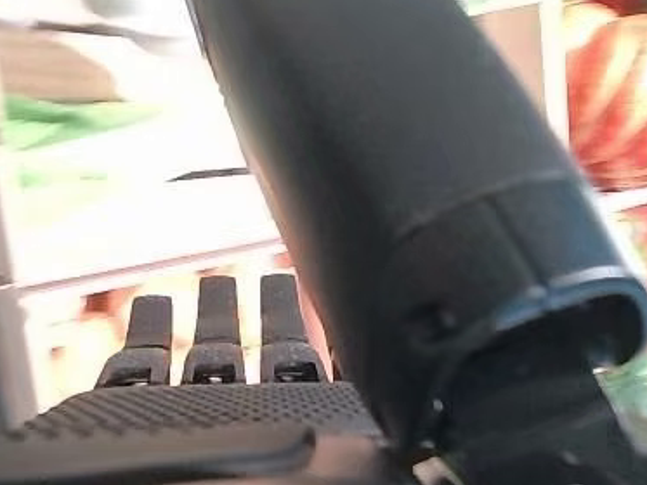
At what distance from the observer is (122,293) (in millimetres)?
410

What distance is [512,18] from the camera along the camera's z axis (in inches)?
18.77

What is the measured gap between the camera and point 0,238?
1.128 feet

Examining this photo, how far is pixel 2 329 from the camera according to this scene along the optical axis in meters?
0.374
